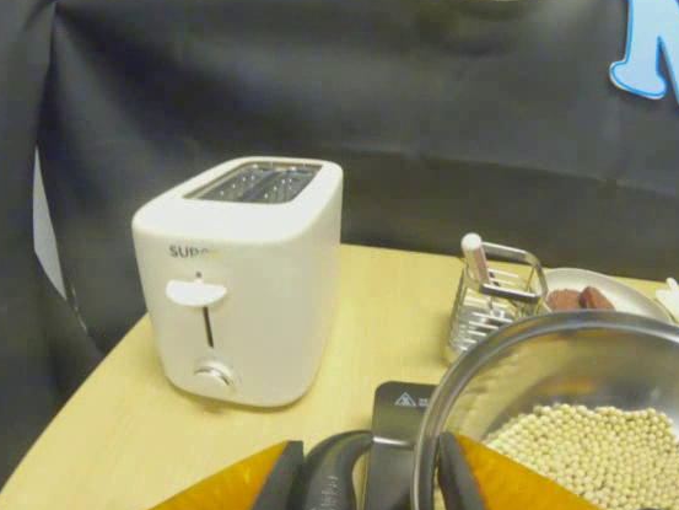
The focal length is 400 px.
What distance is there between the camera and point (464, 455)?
11.7 centimetres

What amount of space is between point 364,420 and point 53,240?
700mm

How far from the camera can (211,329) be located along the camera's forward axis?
0.258 metres

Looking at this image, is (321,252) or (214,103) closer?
(321,252)

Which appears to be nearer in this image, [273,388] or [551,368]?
[551,368]

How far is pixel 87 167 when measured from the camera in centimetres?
58.6

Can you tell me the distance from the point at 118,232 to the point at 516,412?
27.30 inches

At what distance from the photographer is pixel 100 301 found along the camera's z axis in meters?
0.720

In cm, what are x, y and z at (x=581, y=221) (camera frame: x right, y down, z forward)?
(38.9, -6.6, 54.6)

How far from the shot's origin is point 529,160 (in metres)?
0.519

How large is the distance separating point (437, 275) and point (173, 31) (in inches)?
23.15

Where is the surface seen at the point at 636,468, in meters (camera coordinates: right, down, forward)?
(0.173, 0.141, 0.146)

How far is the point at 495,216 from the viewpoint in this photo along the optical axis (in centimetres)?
56.7

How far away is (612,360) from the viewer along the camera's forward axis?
7.98 inches

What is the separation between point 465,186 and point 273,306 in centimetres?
40.8

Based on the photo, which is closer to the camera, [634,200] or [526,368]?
[526,368]

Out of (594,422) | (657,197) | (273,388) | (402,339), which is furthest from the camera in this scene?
(657,197)

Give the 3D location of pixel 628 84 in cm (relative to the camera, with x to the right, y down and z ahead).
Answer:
(44.2, -31.3, 43.3)

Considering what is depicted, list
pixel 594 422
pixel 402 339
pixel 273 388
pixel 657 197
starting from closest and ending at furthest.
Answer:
pixel 594 422 → pixel 273 388 → pixel 402 339 → pixel 657 197

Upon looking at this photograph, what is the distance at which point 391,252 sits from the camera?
59.7cm

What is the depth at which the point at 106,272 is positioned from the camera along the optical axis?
0.682 meters

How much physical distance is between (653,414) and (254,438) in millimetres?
291

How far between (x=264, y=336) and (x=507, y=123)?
469 mm
